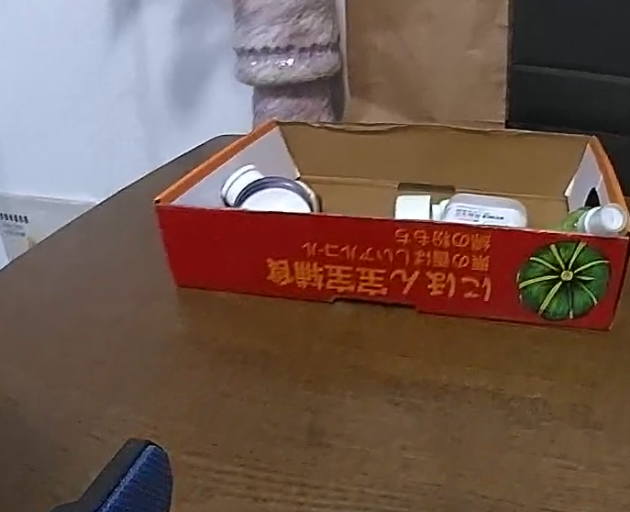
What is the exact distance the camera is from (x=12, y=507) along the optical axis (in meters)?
0.248

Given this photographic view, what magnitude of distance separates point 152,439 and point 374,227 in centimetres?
18.2

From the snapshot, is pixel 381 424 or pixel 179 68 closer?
pixel 381 424

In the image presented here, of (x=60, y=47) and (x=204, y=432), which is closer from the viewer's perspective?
(x=204, y=432)

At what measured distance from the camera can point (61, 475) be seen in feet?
0.881

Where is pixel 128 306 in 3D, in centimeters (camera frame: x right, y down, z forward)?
(-14.3, 3.7, 41.4)

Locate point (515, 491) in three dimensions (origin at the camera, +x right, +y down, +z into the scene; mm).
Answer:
(91, 110, 234)

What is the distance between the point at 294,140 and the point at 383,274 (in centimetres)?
26.8

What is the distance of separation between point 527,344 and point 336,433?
135mm

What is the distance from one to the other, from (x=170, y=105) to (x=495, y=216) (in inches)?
25.54

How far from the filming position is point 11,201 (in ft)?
3.895

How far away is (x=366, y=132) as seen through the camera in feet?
1.824

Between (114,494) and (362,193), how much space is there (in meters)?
0.496

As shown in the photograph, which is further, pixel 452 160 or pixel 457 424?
pixel 452 160

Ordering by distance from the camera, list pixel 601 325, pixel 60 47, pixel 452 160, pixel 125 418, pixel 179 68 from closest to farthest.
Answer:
pixel 125 418 → pixel 601 325 → pixel 452 160 → pixel 179 68 → pixel 60 47

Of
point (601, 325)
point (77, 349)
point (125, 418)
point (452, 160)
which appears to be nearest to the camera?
point (125, 418)

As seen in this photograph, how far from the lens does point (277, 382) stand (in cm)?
32.5

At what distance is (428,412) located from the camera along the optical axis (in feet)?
0.946

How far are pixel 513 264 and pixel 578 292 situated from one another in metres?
0.045

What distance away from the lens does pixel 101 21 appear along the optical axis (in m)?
0.864

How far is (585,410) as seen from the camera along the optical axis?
0.272m

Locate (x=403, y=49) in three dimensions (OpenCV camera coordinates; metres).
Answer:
(0.096, -0.241, 0.618)

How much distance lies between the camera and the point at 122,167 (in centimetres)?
98.8
